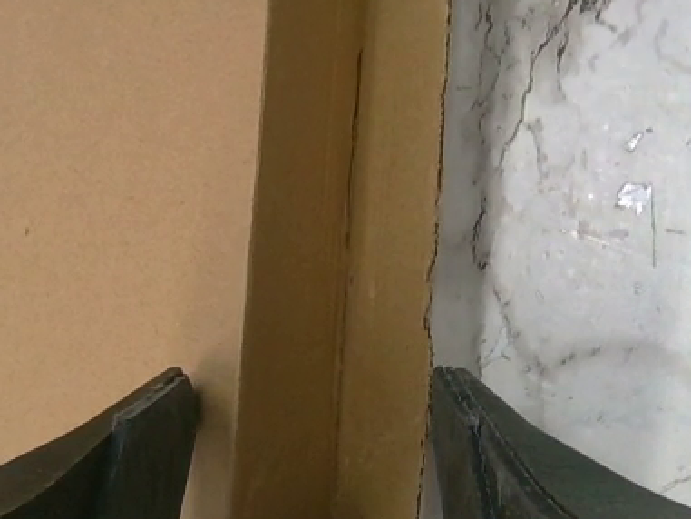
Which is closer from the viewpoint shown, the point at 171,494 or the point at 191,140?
the point at 171,494

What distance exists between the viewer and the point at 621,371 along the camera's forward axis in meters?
0.162

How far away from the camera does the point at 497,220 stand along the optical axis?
0.181 metres

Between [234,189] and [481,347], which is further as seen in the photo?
[481,347]

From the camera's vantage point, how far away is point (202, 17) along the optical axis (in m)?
0.165

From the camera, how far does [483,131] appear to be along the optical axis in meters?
0.187

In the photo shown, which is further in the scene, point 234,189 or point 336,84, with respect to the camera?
point 336,84

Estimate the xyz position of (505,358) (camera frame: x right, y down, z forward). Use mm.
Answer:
(39, 24, 174)

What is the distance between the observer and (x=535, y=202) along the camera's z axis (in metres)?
0.178

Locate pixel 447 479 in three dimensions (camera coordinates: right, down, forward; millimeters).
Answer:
(19, 41, 130)

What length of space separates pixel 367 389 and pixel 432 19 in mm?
90

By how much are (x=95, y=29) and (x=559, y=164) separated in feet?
0.395

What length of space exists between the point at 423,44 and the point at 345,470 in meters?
0.104

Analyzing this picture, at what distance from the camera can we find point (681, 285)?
0.525 ft

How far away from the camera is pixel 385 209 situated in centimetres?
17.3

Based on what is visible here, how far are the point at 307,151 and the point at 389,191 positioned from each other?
22 mm

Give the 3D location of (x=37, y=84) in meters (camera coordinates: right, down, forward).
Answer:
(-0.080, -0.045, 0.185)

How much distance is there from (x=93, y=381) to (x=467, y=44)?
0.422 feet

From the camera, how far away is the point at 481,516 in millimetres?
97

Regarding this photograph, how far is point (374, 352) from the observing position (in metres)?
0.168

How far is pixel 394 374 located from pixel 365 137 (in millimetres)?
60

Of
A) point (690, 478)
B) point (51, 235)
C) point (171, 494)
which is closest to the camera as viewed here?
point (171, 494)

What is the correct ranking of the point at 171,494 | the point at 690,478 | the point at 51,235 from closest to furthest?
1. the point at 171,494
2. the point at 690,478
3. the point at 51,235
